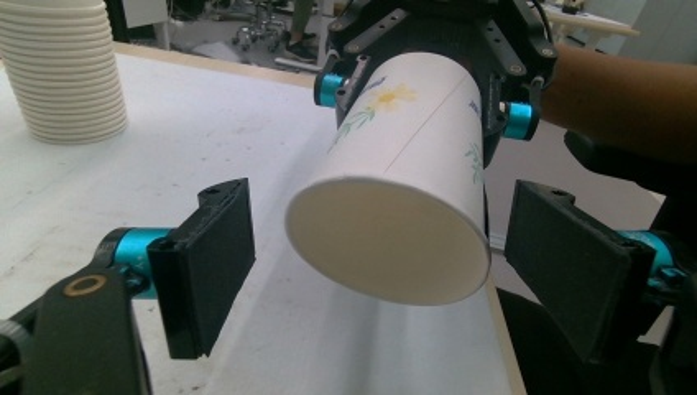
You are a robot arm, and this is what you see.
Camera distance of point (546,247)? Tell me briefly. The estimated depth of point (546,247) from the camera is 8.9 cm.
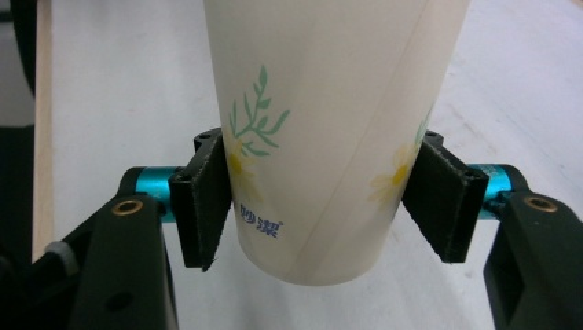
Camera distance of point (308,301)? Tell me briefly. The estimated depth of point (308,301) from the camera is 14.2 cm.
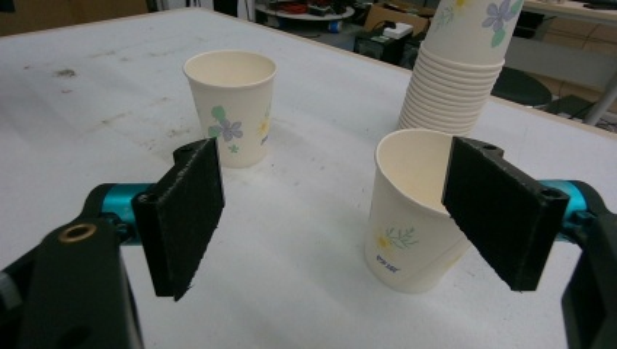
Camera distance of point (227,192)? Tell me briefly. The estimated depth of point (227,192) from the camera is 25.1 cm.
